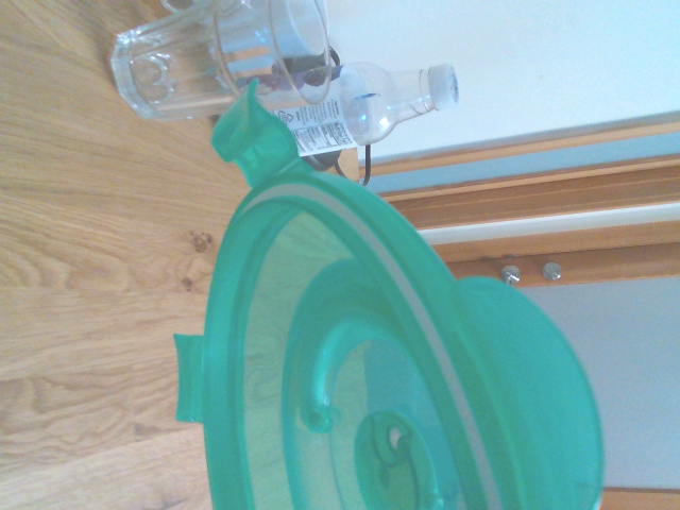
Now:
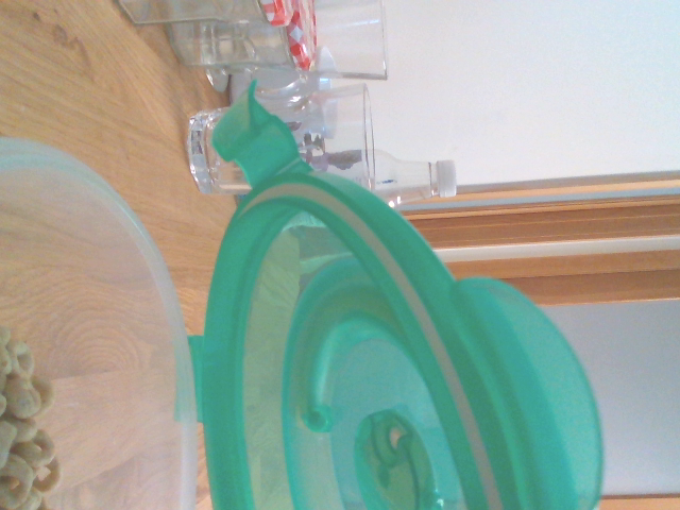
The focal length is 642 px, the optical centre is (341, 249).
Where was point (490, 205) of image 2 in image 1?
[644, 156]
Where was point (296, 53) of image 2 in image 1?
out of view
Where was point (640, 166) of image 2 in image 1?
out of view
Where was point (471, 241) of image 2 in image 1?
[623, 199]
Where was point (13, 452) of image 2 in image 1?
out of view
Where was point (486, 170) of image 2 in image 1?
[581, 99]
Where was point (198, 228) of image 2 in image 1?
[136, 155]
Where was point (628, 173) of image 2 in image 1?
out of view
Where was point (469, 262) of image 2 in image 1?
[625, 224]
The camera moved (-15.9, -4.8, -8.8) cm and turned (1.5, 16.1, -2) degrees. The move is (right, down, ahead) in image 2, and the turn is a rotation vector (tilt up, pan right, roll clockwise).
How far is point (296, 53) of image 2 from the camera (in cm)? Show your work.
Match in image 1: out of view, so can't triangulate
Depth by eye: about 45.5 cm
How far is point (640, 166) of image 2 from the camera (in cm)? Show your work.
Match in image 1: out of view, so can't triangulate
Depth by eye: about 102.2 cm
